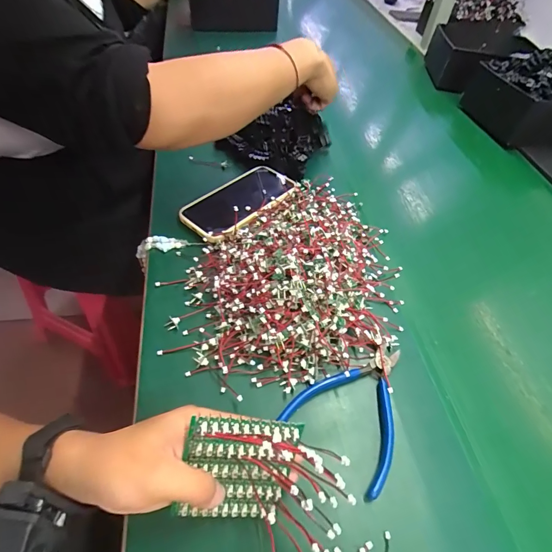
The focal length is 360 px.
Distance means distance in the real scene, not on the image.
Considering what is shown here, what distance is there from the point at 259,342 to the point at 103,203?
1.379 ft

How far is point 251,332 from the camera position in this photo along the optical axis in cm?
36.9

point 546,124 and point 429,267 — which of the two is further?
point 429,267

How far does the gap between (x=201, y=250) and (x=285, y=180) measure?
0.19 m

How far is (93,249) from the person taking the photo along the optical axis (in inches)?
27.43

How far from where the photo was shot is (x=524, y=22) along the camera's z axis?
108.7 centimetres

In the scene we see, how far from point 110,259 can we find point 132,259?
1.65 inches

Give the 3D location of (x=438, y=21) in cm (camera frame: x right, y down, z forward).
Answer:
(45.0, -70.7, 100.8)

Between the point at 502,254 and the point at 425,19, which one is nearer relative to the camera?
the point at 425,19

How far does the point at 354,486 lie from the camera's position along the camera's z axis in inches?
12.24

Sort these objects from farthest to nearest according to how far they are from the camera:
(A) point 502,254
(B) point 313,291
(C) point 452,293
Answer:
(C) point 452,293, (A) point 502,254, (B) point 313,291

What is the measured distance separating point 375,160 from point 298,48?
869mm

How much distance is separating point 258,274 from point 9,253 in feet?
1.81

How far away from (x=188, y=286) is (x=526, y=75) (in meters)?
0.77

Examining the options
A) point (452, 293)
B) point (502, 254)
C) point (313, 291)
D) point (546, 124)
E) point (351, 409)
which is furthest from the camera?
point (452, 293)

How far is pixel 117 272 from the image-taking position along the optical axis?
29.41 inches

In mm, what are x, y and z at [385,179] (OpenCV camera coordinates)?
(409, -361, 1352)

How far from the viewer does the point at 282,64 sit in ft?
1.51

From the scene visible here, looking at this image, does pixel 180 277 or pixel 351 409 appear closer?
pixel 351 409

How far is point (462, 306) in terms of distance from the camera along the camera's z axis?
143.8 cm

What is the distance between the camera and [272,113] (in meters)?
0.63

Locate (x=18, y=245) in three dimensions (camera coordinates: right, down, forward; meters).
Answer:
(-0.470, -0.055, 0.662)

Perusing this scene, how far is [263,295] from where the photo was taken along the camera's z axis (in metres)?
0.39
